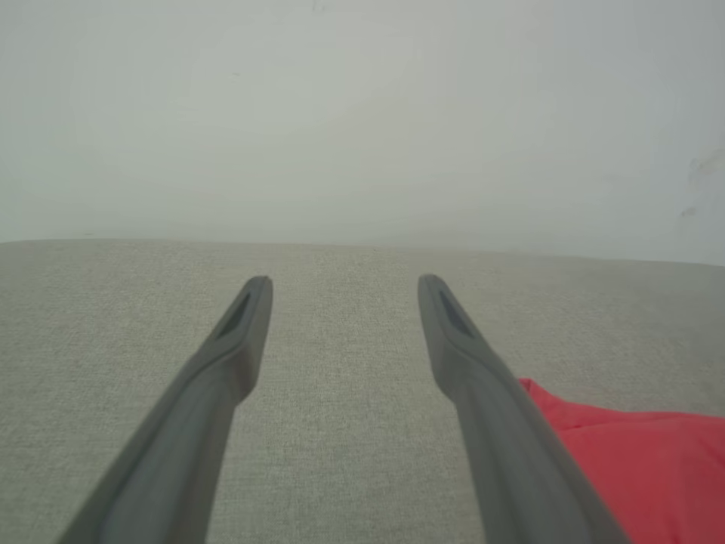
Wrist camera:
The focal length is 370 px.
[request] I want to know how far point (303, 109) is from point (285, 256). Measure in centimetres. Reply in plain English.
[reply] I get 24.9 cm.
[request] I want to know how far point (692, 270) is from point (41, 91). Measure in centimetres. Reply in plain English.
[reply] I get 90.4 cm.
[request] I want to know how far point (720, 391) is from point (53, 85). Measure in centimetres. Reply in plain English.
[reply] I get 79.7 cm.
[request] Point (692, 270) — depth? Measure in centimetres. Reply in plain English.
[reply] Approximately 47.8 cm.
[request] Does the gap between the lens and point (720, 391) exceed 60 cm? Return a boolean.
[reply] False
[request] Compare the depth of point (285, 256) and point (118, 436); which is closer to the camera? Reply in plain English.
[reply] Point (118, 436).
